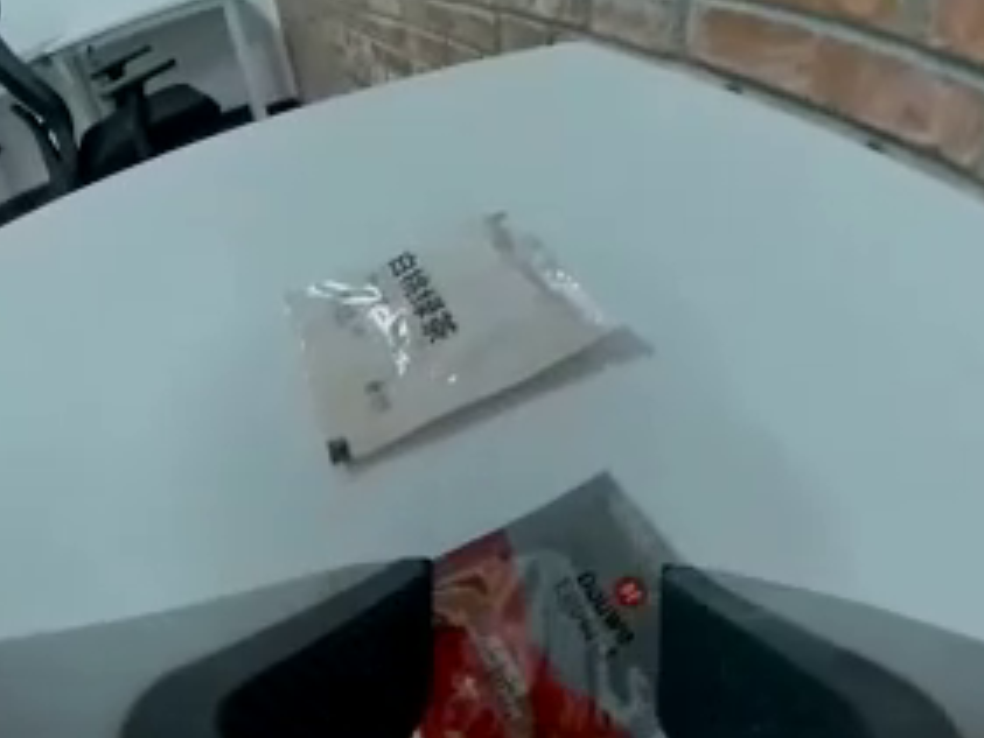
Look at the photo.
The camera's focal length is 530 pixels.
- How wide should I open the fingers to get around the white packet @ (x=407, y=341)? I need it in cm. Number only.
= 9.3
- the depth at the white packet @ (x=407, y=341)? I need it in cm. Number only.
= 17.2
